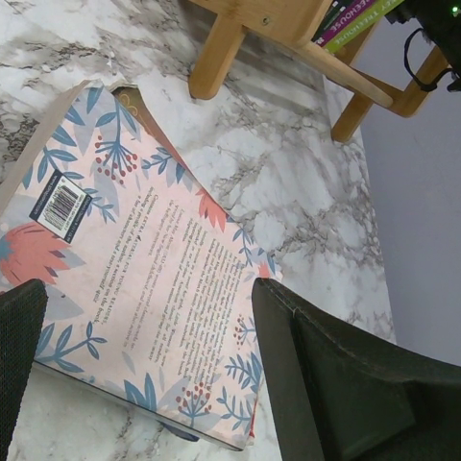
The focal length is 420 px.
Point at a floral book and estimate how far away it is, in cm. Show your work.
Position in the image: (100, 221)
Edges: (82, 382), (180, 161)
Size in pixels = sqrt((180 - 82)^2 + (382 - 161)^2) = 242 px
Physical size ≈ 12.8 cm
Distance from the camera = focal length * physical size / size in pixels = 420 * 12.8 / 242 = 22.2 cm
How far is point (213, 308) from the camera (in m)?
0.254
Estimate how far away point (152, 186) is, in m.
0.227
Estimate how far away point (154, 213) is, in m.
0.227
